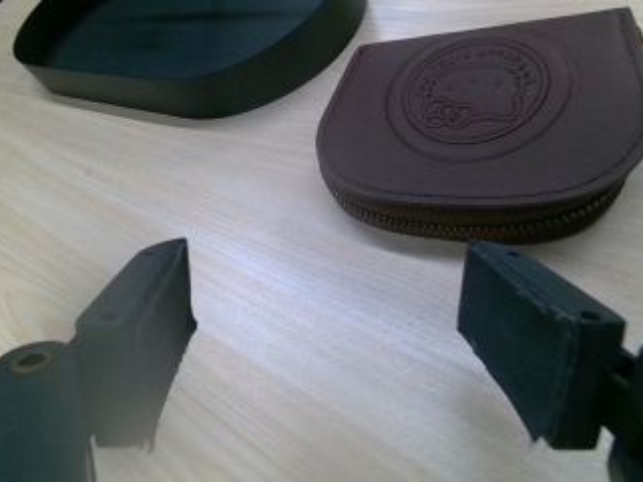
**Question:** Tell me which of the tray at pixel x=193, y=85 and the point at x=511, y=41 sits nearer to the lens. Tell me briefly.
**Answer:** The point at x=511, y=41 is nearer.

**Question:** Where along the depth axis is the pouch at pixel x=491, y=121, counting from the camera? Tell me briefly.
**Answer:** 15.2 centimeters or so.

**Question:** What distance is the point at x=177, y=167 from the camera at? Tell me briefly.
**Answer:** It's roughly 23.0 centimeters from the lens.

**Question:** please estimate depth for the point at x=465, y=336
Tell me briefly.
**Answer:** It's 10.5 centimeters away.

